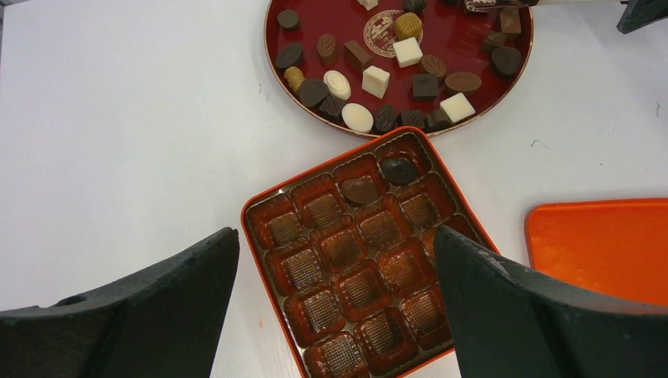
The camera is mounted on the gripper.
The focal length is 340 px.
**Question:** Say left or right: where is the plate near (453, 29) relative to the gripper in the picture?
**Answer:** right

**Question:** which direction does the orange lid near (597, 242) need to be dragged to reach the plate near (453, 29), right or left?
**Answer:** left

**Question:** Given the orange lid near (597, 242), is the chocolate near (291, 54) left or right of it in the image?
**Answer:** left

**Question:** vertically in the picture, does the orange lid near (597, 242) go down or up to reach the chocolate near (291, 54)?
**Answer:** up

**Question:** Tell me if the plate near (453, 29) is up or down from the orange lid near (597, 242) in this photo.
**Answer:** up

